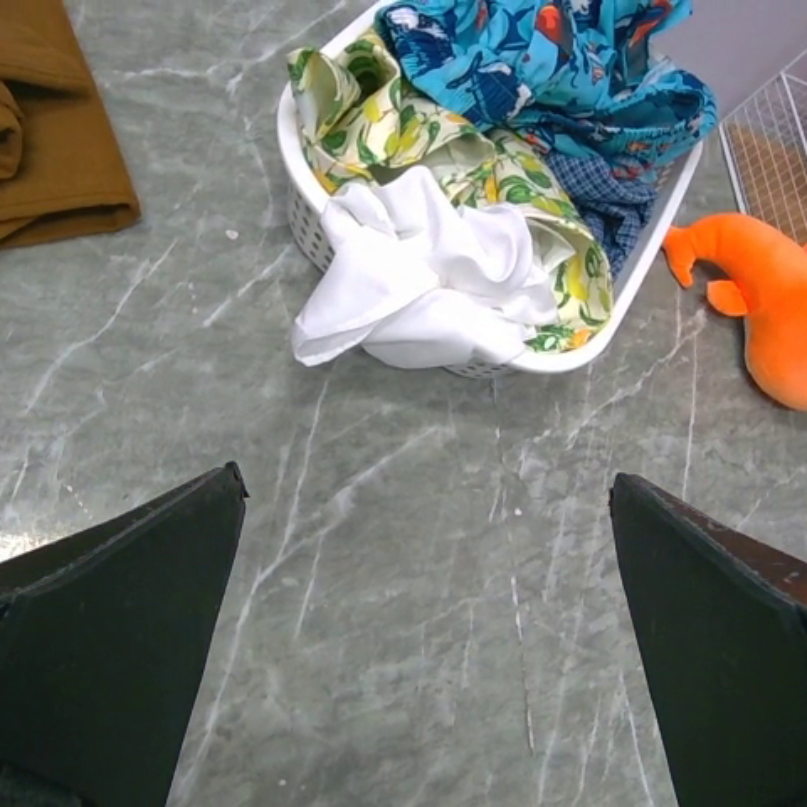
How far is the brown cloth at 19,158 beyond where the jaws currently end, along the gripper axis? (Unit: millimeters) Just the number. 215
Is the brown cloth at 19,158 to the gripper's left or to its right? left
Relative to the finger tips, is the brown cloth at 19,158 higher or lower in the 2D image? higher
